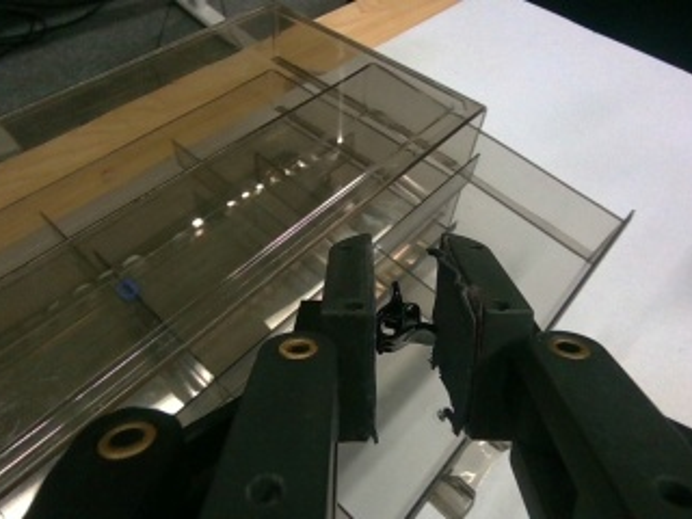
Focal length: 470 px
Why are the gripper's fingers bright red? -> The gripper's fingers are black, not red.
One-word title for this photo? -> Gripper
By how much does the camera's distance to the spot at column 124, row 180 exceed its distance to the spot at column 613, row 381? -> approximately 17.7 cm
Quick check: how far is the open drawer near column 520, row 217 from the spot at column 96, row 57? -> approximately 157.9 cm
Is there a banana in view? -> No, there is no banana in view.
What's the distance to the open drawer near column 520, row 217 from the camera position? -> approximately 21.0 cm
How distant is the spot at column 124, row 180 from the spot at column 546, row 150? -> approximately 28.8 cm
